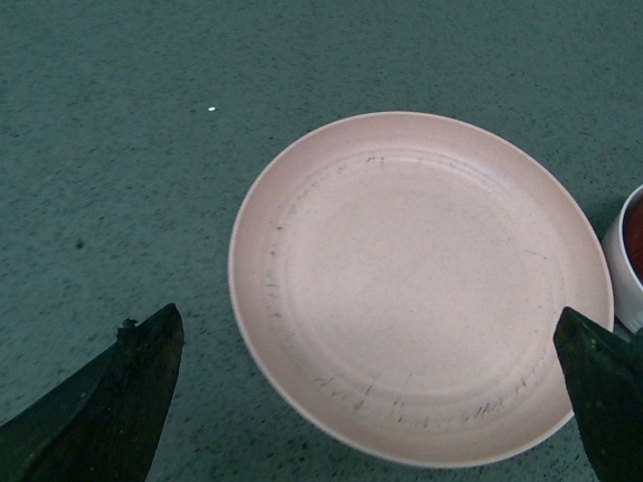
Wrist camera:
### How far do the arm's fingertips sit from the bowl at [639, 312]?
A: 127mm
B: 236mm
B

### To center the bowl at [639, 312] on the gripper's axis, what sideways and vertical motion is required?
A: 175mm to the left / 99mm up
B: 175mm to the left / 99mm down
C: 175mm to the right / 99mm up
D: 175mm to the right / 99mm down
D

